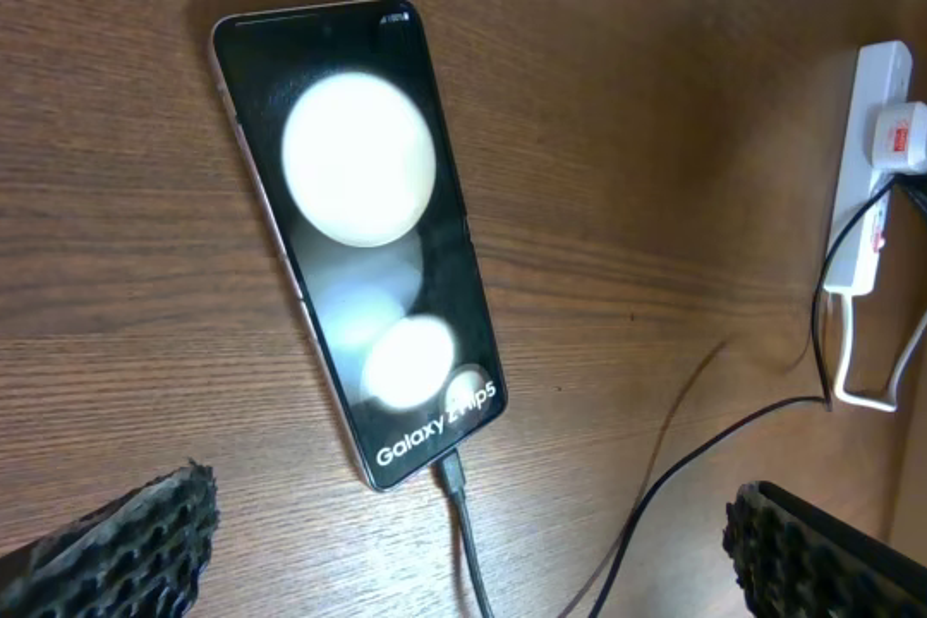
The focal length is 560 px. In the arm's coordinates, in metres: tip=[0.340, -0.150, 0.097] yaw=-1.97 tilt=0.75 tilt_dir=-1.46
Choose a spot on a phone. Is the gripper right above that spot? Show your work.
Phone: pixel (323, 67)
Spot straight below the gripper: (262, 380)
Gap right in the picture ≈ 0.017 m
Gap up in the picture ≈ 0.099 m
Picture right, in the arm's axes = (cos(yaw), sin(yaw)) = (cos(-1.97), sin(-1.97)) = (-0.389, -0.921)
Picture up, in the arm's axes = (-sin(yaw), cos(yaw)) = (0.921, -0.389)
Move = gap right * picture right + gap up * picture up = 0.017 * (-0.389, -0.921) + 0.099 * (0.921, -0.389) = (0.085, -0.054) m
New position = tip + move = (0.340, -0.150) + (0.085, -0.054) = (0.425, -0.204) m
Distance to move = sqrt(0.085^2 + (-0.054)^2) = 0.101 m
Lined up (within 0.02 m)? 0.101 >= 0.02, so no
